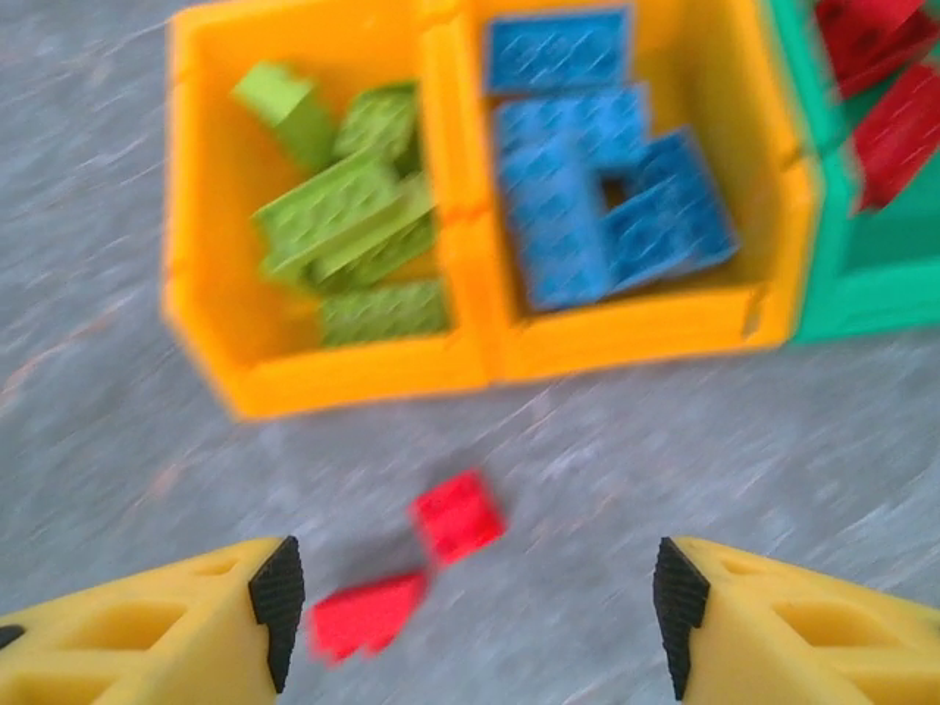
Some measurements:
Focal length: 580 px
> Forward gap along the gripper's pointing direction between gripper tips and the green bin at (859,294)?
~13.7 cm.
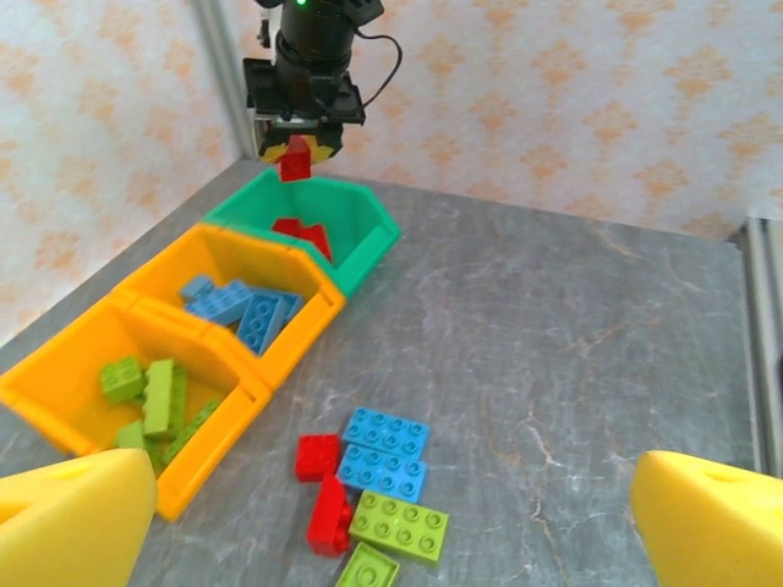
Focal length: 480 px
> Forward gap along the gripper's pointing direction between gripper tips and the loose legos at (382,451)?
~21.5 cm.
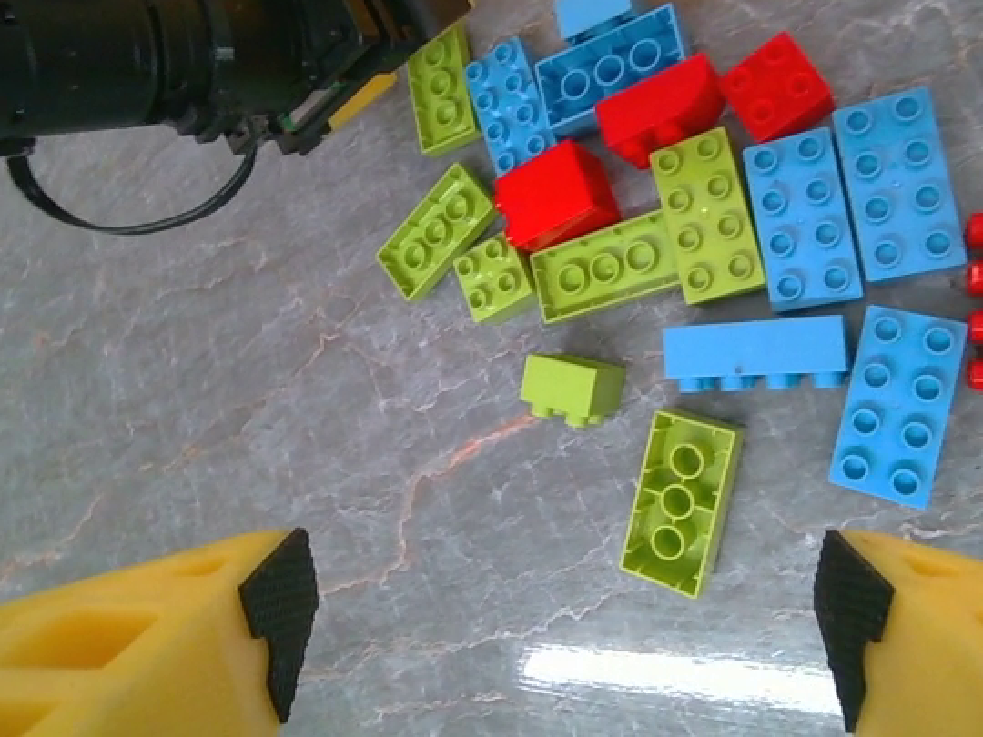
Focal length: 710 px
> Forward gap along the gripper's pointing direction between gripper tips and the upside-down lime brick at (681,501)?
~14.3 cm.
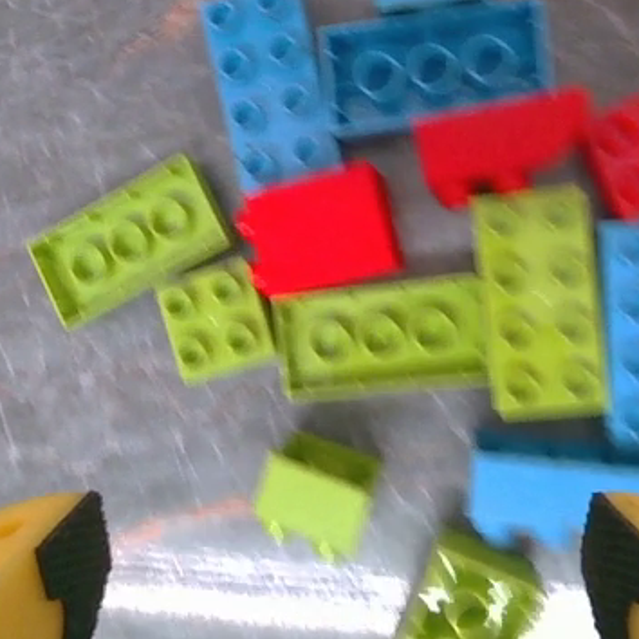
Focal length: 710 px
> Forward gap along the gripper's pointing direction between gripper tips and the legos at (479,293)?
~12.1 cm.
